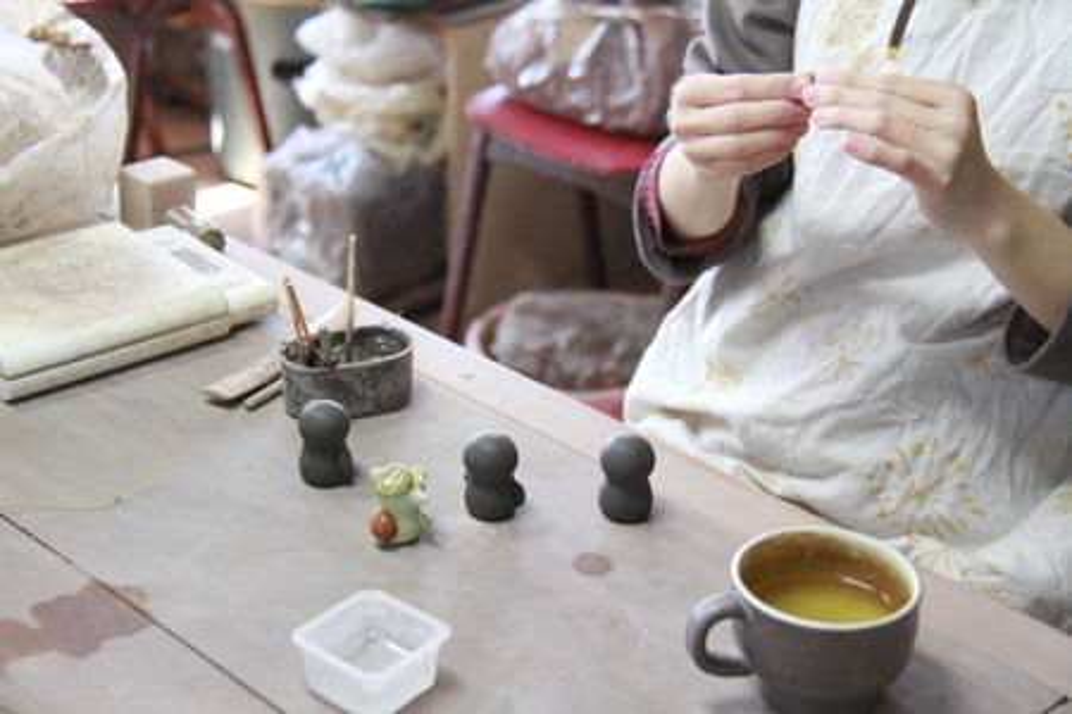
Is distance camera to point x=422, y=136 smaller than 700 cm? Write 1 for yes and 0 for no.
1

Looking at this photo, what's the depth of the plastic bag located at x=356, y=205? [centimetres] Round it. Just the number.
281

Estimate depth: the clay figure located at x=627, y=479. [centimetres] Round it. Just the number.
130

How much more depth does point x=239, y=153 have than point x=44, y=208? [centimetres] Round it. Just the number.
178

